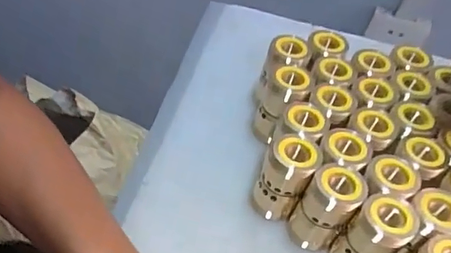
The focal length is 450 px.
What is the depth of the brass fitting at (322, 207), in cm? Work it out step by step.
Edge pixels: (357, 172), (297, 245)
Physical span: about 7.8 cm
Span in the image = sqrt((357 - 297)^2 + (245 - 172)^2) = 94 px
Distance from the camera = focal length * physical span / span in the image = 450 * 7.8 / 94 = 37.3 cm
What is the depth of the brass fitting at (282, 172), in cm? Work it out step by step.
Edge pixels: (308, 139), (260, 214)
Physical span: about 7.7 cm
Span in the image = sqrt((308 - 260)^2 + (214 - 139)^2) = 89 px
Distance from the camera = focal length * physical span / span in the image = 450 * 7.7 / 89 = 38.9 cm
